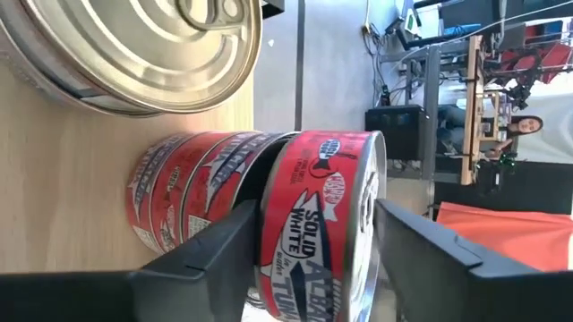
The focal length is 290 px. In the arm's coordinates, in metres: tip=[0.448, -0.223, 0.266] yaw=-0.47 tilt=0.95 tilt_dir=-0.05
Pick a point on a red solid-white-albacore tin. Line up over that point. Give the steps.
Red solid-white-albacore tin: pixel (318, 224)
Where the gripper would land: (153, 186)
Error right in the picture ≈ -0.016 m (measured in the arm's xy plane; from this camera angle, the point appears right of the landing spot)
Error up in the picture ≈ 0.000 m
Picture right, in the arm's axes = (cos(yaw), sin(yaw)) = (cos(-0.47), sin(-0.47)) = (0.892, -0.453)
Picture up, in the arm's axes = (-sin(yaw), cos(yaw)) = (0.453, 0.892)
Move = error right · picture right + error up · picture up = -0.016 · (0.892, -0.453) + 0.000 · (0.453, 0.892) = (-0.014, 0.007) m
Target = tip + move = (0.448, -0.223) + (-0.014, 0.007) = (0.434, -0.216) m
Distance to move = √((-0.014)² + 0.007²) = 0.016 m
Already lined up (within 0.02 m)? 0.016 < 0.02, so yes
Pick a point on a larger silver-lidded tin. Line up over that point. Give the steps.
Larger silver-lidded tin: pixel (135, 48)
Where the gripper would land: (153, 186)
Error right in the picture ≈ -0.050 m
Error up in the picture ≈ 0.055 m
Picture right, in the arm's axes = (cos(yaw), sin(yaw)) = (cos(-0.47), sin(-0.47)) = (0.892, -0.453)
Picture up, in the arm's axes = (-sin(yaw), cos(yaw)) = (0.453, 0.892)
Move = error right · picture right + error up · picture up = -0.050 · (0.892, -0.453) + 0.055 · (0.453, 0.892) = (-0.020, 0.072) m
Target = tip + move = (0.448, -0.223) + (-0.020, 0.072) = (0.428, -0.151) m
Distance to move = √((-0.020)² + 0.072²) = 0.075 m
Already lined up (within 0.02 m)? 0.075 ≥ 0.02, so no
